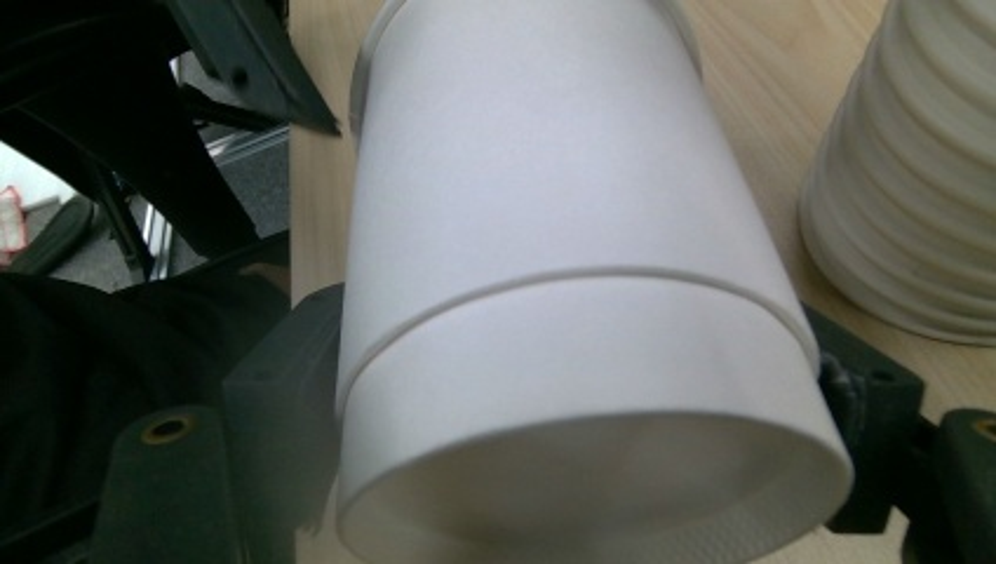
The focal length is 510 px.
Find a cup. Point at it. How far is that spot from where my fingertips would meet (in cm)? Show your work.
Where the fingertips would meet: pixel (537, 311), depth ≈ 11.2 cm
Cup: pixel (564, 236), depth ≈ 5.8 cm
Ahead = object depth − fingertip depth = 5.8 − 11.2 = -5.4 cm
Right of the fingertips ≈ -0.1 cm
Down from the fingertips ≈ -1.2 cm
Total distance = √(ahead² + right² + down²) = √((-5.4)² + (-0.1)² + (-1.2)²) = 5.5 cm
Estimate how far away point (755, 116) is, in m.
0.208
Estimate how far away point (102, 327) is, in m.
0.273
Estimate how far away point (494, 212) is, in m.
0.061
